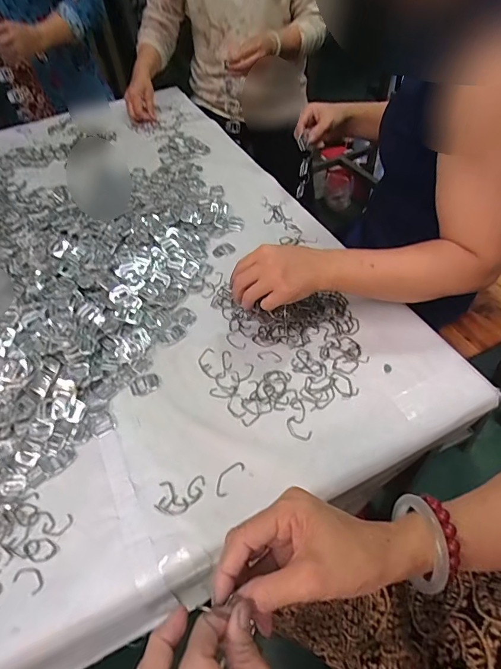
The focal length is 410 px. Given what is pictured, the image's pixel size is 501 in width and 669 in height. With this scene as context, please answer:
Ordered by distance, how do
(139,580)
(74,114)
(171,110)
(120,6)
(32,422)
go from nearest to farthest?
1. (139,580)
2. (32,422)
3. (171,110)
4. (74,114)
5. (120,6)

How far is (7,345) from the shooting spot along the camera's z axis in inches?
21.38

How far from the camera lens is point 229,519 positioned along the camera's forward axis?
442mm

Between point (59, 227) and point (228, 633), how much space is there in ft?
2.024

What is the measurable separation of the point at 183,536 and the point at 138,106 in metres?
0.966

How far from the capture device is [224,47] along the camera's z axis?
1.007 metres

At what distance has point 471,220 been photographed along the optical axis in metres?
0.521

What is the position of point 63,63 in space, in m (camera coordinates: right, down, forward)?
(-0.494, -0.716, 1.092)

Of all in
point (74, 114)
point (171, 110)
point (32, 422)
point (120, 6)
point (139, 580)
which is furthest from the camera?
point (120, 6)

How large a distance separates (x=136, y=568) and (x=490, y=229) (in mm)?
563

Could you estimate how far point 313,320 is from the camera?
606mm

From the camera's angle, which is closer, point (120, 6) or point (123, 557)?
point (123, 557)

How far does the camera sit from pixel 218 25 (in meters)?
0.980

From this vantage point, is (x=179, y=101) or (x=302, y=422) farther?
(x=179, y=101)

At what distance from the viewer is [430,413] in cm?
51.0

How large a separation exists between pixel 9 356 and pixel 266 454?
0.351 m

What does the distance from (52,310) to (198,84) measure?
2.849ft

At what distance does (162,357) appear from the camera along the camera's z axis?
0.582 metres

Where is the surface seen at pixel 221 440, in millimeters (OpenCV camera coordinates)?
(-35, 128, 499)

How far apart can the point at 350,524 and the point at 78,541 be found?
309 millimetres

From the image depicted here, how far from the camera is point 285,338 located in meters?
0.588

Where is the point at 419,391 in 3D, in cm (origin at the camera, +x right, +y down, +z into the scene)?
(21.5, 7.2, 52.7)
